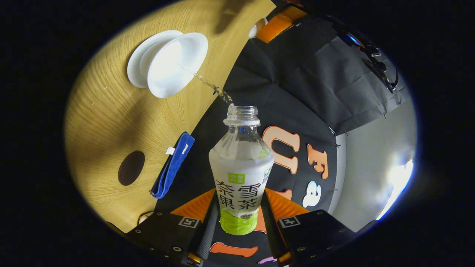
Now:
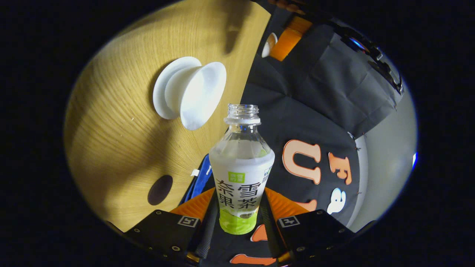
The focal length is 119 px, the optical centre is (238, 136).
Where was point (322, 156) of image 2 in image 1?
[301, 146]
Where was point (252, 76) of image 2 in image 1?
[241, 60]
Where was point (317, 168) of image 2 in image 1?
[295, 158]
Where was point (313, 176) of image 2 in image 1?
[289, 165]
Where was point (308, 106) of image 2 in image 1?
[294, 96]
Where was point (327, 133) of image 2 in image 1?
[308, 125]
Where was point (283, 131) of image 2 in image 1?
[266, 116]
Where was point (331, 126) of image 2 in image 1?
[314, 119]
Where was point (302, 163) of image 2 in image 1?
[280, 150]
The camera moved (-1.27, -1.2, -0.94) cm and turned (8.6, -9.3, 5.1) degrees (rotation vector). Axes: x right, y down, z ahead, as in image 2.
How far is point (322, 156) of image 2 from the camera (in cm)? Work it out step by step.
Same point in image 1: (301, 146)
Lens distortion: too large to triangulate
Estimated depth: about 64.7 cm
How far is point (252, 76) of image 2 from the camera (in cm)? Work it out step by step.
Same point in image 1: (241, 60)
Lens distortion: too large to triangulate
Estimated depth: about 72.2 cm
